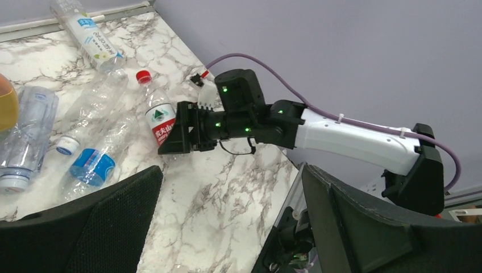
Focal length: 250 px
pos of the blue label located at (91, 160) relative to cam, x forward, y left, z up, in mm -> 418, 260, -36
